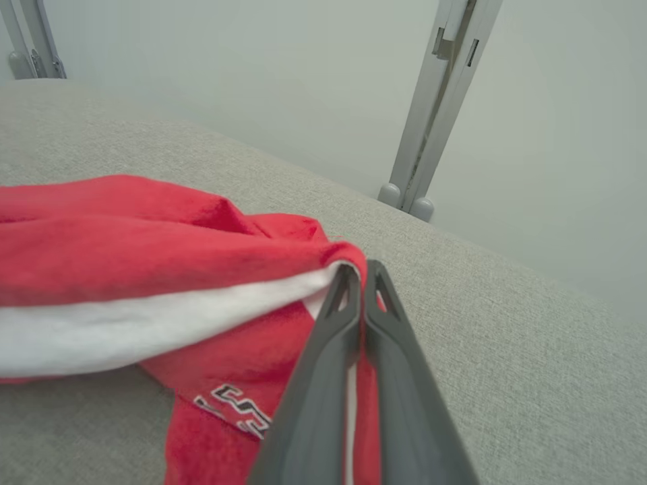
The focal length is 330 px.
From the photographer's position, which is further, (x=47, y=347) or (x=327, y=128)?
(x=327, y=128)

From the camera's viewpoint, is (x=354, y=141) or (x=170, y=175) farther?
(x=354, y=141)

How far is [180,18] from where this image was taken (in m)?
0.63

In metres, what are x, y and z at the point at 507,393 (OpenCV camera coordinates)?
(0.107, 0.088, 0.185)

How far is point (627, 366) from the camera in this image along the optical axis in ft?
0.71

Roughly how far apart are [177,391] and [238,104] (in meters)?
0.63

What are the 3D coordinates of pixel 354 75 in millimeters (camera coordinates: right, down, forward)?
(52, -271, 536)

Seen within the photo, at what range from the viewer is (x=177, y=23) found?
0.64m

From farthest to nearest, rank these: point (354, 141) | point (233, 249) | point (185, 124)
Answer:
point (354, 141), point (185, 124), point (233, 249)

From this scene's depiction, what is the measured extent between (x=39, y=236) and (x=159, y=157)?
0.22 m

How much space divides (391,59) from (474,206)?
271 millimetres

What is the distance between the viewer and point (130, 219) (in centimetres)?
13.7

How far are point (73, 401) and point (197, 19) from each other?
675 mm

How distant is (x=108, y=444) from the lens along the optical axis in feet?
0.48

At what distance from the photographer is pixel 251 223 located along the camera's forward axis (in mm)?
192

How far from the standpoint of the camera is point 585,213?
463 mm

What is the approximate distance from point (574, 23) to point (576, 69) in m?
0.05

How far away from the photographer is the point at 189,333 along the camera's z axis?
0.12 metres

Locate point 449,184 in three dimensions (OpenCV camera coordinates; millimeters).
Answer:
(215, -98, 550)

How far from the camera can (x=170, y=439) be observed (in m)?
0.14

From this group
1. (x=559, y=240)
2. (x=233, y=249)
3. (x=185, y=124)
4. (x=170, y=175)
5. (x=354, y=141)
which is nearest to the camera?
(x=233, y=249)

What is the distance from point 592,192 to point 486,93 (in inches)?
8.22

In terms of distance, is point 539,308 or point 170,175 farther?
point 170,175
